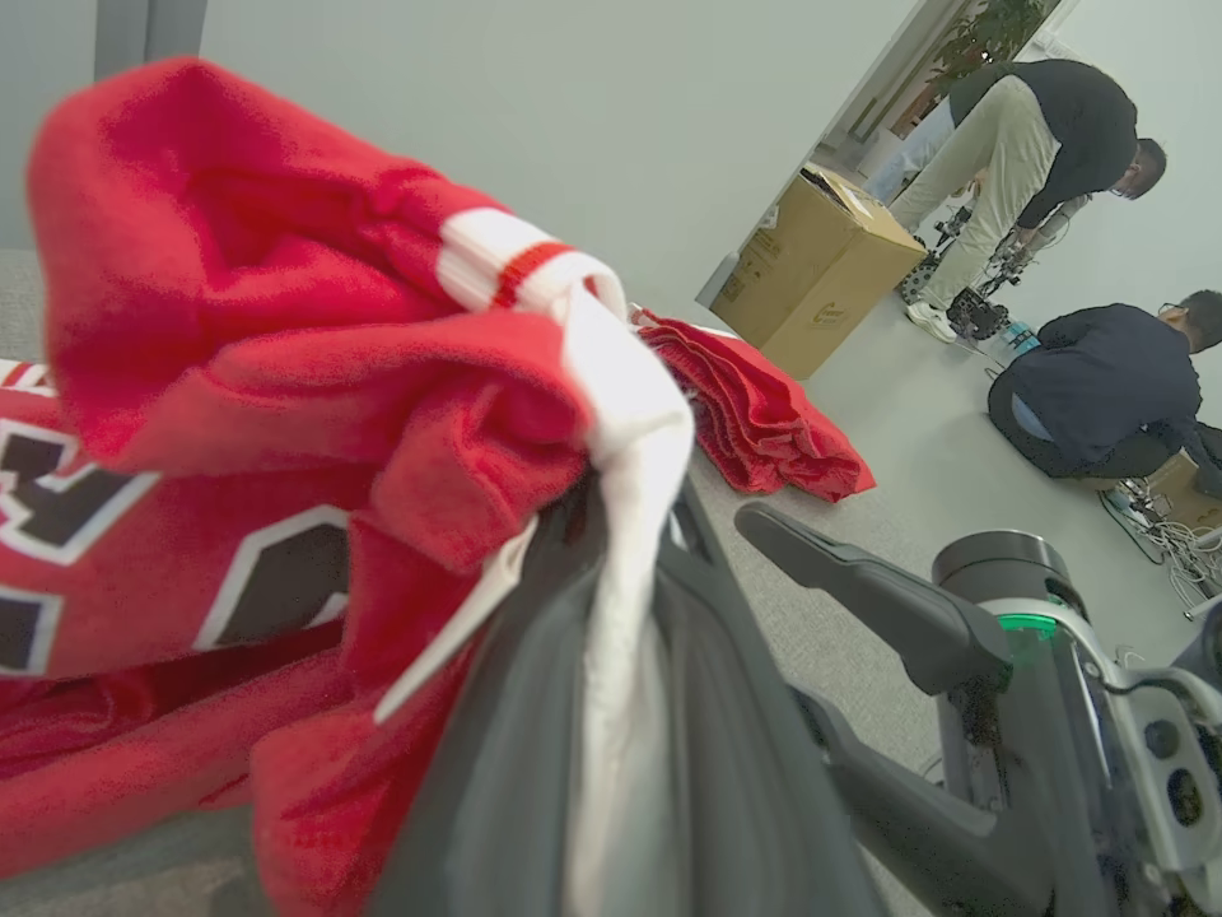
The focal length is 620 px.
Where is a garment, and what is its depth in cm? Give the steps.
Location: (1106, 380)
Edges: (1101, 307), (1104, 456)
Size in the image = √((1104 - 1101)² + (456 - 307)²) = 149 px
True size ≈ 48.7 cm
Depth = focal length · true size / size in the image = 620 · 48.7 / 149 = 202.6 cm
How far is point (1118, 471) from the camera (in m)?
2.029
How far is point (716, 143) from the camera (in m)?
0.943
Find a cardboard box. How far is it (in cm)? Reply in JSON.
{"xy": [817, 269], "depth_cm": 110.7}
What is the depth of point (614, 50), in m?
0.722
